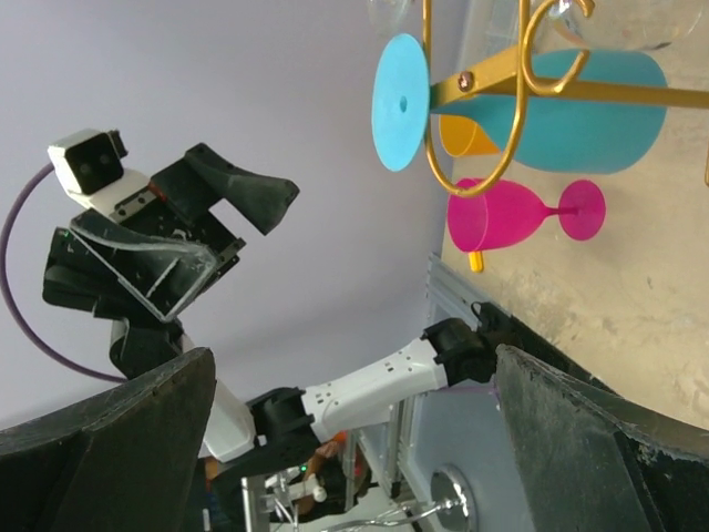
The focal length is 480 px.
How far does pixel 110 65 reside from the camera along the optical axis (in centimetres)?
68.2

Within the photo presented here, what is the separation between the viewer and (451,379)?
0.658 meters

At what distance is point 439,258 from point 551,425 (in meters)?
0.869

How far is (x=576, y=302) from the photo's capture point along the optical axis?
60.8cm

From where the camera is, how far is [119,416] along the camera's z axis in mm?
88

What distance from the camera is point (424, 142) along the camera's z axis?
259 mm

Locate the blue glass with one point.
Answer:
[567, 111]

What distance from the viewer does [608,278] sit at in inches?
21.95

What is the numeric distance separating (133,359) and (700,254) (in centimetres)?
55.8

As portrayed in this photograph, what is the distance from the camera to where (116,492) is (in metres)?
0.087

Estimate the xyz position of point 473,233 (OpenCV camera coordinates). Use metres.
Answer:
(0.139, -0.038, 0.560)

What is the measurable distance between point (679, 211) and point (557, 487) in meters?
0.475

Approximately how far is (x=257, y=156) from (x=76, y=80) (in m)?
0.270

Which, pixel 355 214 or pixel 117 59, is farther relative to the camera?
pixel 355 214

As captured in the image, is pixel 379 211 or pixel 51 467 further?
pixel 379 211

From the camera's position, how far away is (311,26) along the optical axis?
741 millimetres

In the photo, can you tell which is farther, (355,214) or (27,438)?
(355,214)

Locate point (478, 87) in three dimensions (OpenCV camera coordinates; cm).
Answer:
(5.6, -8.1, 21.7)
